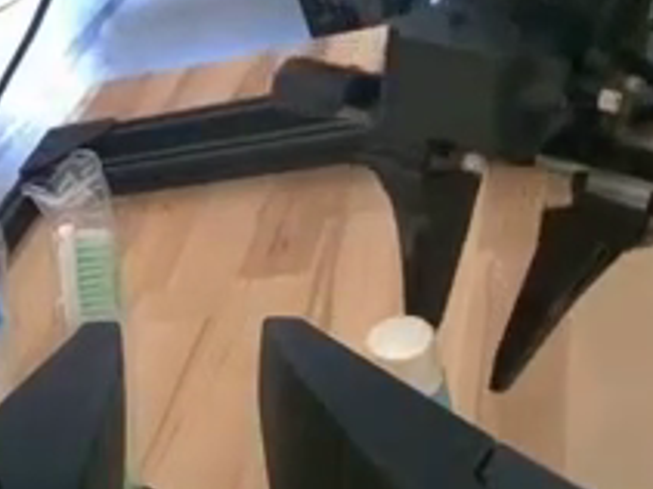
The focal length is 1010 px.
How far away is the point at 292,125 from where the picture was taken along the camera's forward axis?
26.53 inches

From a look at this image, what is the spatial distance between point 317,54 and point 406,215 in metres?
0.413

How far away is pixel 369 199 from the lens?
601 millimetres

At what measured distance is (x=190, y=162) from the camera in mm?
666

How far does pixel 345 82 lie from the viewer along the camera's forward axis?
1.215 feet

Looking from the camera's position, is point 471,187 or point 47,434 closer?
point 47,434

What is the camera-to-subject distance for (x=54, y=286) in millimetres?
616

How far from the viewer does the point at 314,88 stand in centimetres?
37.3

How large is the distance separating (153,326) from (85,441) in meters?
0.492

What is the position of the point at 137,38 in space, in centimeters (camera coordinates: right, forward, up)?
(-58.3, 304.6, 63.9)

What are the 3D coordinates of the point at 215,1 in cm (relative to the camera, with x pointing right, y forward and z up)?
(-35.0, 312.1, 76.4)

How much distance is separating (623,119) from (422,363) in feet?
0.332

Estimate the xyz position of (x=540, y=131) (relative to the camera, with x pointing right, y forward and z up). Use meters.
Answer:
(0.058, 0.298, 0.032)

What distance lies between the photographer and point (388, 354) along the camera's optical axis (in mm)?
354

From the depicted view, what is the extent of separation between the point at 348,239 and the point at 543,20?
282 millimetres

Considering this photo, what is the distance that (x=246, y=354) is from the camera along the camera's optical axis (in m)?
0.518

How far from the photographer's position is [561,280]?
0.353m

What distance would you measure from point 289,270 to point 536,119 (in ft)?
0.937
